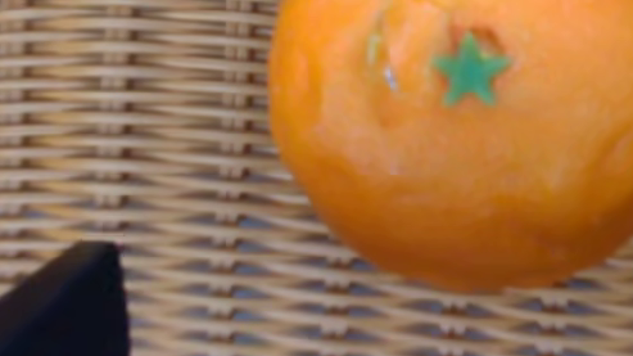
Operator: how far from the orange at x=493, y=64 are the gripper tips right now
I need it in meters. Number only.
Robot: 0.035
